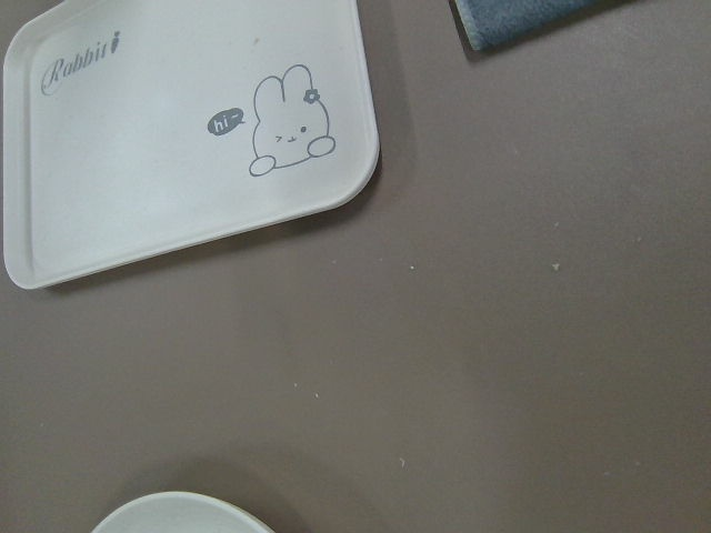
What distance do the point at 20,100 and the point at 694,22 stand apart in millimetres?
479

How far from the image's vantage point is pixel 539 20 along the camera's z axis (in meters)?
0.257

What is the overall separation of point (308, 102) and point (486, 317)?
0.167m

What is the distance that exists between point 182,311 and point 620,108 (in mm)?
276

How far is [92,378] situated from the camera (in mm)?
359

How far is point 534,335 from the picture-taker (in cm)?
24.7

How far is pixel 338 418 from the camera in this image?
0.282 m

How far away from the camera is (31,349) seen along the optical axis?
1.273 feet

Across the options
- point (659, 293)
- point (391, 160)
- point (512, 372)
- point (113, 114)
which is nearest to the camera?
point (659, 293)

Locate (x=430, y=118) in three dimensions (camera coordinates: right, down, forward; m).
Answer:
(0.040, -0.081, 0.282)

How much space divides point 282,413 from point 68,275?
0.642ft

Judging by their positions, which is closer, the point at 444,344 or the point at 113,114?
the point at 444,344

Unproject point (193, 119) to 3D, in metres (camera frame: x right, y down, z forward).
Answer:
(-0.111, -0.099, 0.350)

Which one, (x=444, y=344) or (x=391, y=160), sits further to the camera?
(x=391, y=160)

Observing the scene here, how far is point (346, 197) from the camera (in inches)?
11.24

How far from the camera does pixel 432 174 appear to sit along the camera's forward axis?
0.278 metres

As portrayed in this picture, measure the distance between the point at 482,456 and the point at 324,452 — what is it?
0.086 meters

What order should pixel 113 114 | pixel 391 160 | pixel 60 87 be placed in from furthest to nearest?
pixel 60 87
pixel 113 114
pixel 391 160

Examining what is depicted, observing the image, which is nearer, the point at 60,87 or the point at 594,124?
the point at 594,124

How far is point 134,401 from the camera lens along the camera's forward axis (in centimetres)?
34.0

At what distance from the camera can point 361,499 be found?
271mm

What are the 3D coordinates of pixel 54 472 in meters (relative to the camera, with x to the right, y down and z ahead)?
(-0.213, 0.147, 0.362)

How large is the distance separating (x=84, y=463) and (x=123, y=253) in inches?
5.76
